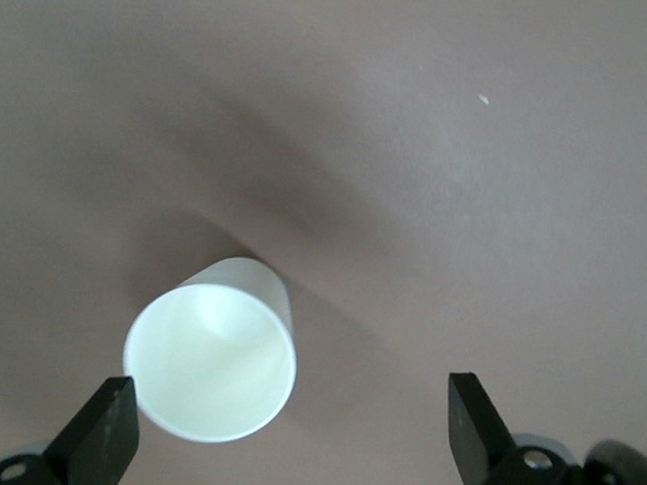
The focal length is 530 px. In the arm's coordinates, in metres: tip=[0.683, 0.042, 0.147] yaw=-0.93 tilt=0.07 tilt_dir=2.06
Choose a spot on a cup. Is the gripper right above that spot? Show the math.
Cup: pixel (191, 395)
Spot straight below the gripper: (322, 265)
Offset right in the picture ≈ -0.058 m
Offset up in the picture ≈ -0.046 m
Picture right, in the arm's axes = (cos(yaw), sin(yaw)) = (cos(-0.93), sin(-0.93)) = (0.598, -0.802)
Picture up, in the arm's axes = (-sin(yaw), cos(yaw)) = (0.802, 0.598)
Move = offset right * picture right + offset up * picture up = -0.058 * (0.598, -0.802) + (-0.046) * (0.802, 0.598) = (-0.072, 0.019) m
New position = tip + move = (0.683, 0.042) + (-0.072, 0.019) = (0.611, 0.061) m
Length of the move = sqrt((-0.072)^2 + 0.019^2) = 0.074 m
Lined up (within 0.02 m)? 0.074 >= 0.02, so no
